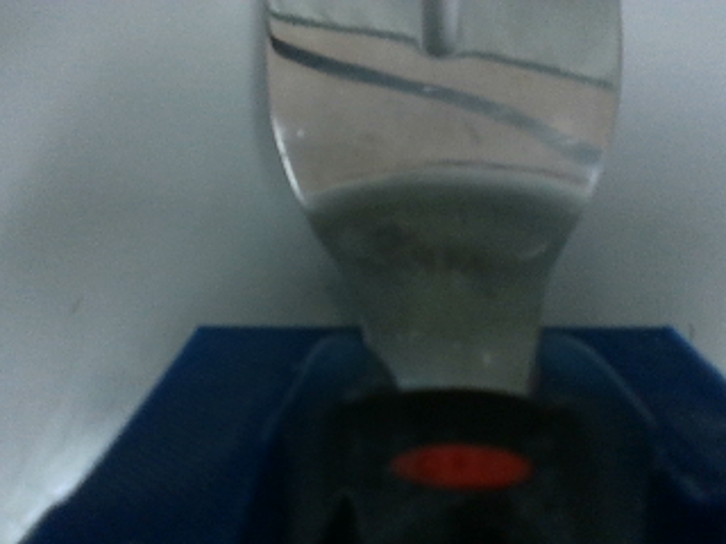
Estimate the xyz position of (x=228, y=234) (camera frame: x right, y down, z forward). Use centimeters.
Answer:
(-2.2, -0.5, 10.5)

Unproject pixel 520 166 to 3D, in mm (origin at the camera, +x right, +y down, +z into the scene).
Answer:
(19, -14, 91)

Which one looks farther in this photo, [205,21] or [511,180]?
[205,21]

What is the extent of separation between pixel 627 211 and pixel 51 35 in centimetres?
9.3

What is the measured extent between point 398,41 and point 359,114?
11 millimetres

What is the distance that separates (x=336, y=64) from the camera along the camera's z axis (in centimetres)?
9.3

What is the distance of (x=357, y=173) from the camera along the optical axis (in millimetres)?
93

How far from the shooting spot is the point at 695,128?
10.9 cm

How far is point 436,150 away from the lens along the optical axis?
0.091 meters

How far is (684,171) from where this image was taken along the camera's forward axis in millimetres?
107

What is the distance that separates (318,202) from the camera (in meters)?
0.095

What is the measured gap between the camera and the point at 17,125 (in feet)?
0.355

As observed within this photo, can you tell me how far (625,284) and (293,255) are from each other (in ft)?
0.162

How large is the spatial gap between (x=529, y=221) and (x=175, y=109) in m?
0.056

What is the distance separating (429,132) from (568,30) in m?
0.023

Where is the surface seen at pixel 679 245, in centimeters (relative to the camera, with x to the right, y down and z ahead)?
(4.6, -0.4, 10.5)

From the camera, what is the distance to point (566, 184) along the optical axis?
0.091 meters

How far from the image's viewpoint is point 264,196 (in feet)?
0.349
